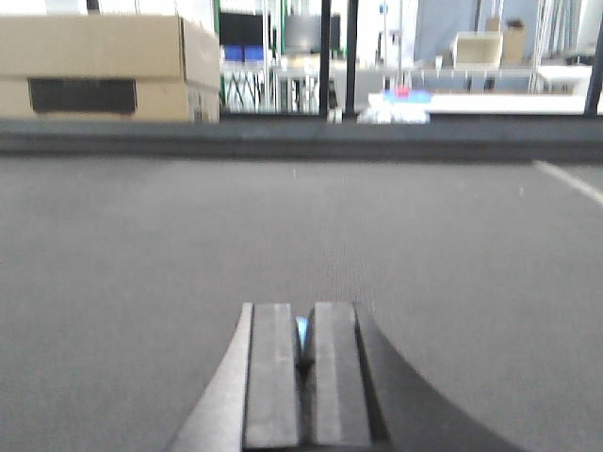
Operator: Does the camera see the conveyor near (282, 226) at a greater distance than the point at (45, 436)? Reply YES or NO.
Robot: YES
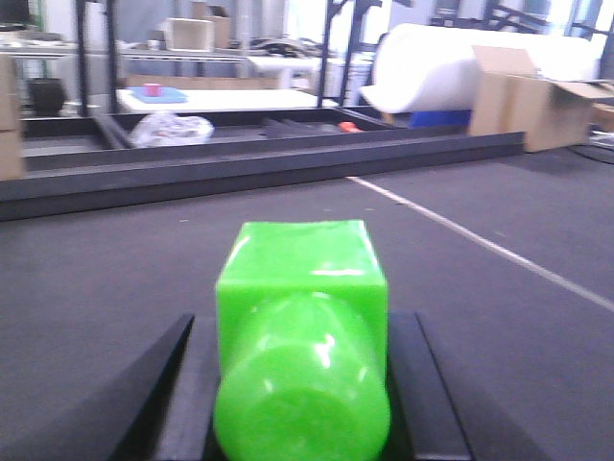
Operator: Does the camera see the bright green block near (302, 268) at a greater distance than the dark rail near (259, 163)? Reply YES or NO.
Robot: NO
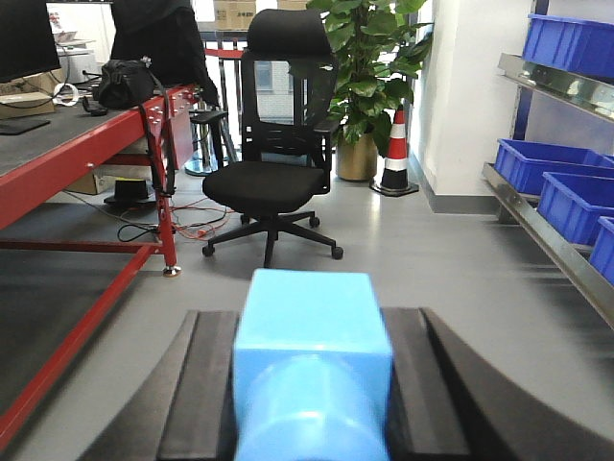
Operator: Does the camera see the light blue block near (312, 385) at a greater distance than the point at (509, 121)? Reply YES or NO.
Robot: NO
